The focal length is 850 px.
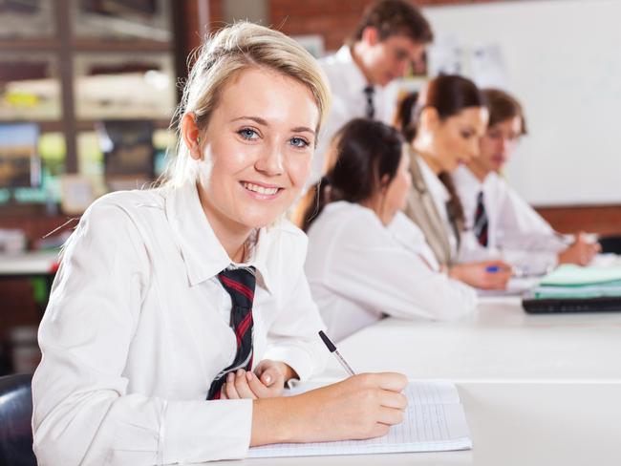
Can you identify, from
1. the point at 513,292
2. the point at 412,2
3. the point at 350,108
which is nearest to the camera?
the point at 513,292

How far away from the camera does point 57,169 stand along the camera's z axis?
5469mm

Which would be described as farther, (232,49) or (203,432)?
(232,49)

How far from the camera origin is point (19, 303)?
213 inches

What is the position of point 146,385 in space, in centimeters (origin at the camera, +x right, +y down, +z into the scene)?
(-25, 23, 127)

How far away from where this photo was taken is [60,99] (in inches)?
214

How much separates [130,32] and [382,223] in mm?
3555

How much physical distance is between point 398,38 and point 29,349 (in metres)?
2.86

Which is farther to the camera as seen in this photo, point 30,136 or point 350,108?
point 30,136

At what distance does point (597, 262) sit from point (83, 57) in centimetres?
359

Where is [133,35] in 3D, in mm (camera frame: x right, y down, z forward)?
(-1140, -1269, 5438)

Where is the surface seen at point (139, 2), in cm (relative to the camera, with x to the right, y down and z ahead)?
(-109, -148, 542)

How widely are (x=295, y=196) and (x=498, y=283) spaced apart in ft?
4.08

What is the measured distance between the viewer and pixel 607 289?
2096 millimetres

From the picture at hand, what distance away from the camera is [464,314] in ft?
7.02

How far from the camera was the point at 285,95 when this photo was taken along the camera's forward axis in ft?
4.21

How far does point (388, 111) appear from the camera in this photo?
3.76 metres

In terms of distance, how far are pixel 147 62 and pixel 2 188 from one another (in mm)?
1237

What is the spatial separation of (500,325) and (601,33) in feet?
11.5

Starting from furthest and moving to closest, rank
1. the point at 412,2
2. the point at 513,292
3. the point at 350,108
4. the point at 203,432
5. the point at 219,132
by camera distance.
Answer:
1. the point at 412,2
2. the point at 350,108
3. the point at 513,292
4. the point at 219,132
5. the point at 203,432

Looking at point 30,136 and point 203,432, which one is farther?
point 30,136

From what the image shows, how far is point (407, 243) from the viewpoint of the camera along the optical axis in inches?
98.9

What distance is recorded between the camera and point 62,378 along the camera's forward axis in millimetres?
1044
